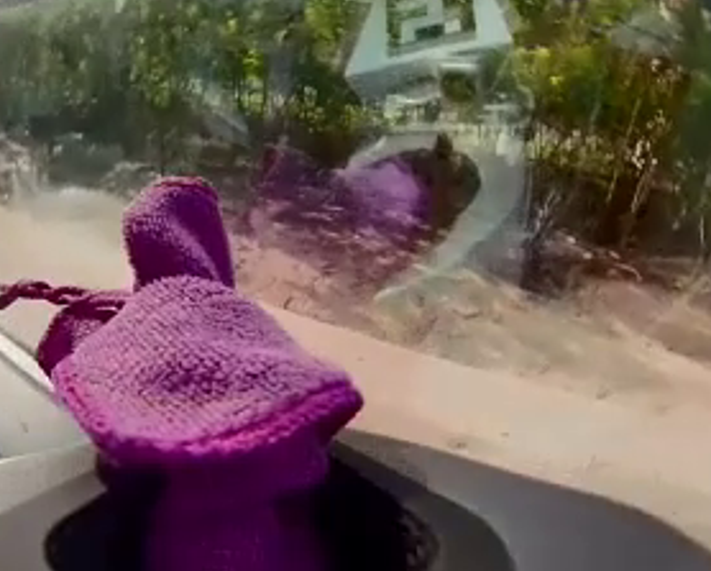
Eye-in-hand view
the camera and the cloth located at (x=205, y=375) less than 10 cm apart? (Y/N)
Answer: Y
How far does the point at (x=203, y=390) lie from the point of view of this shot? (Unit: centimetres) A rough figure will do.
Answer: 7 cm
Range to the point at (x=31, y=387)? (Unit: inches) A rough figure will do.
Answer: 7 in
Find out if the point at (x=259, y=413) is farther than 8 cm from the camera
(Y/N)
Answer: N
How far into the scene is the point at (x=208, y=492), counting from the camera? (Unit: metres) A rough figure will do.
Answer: 0.06 m
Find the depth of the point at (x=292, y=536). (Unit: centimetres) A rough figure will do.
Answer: 7 cm
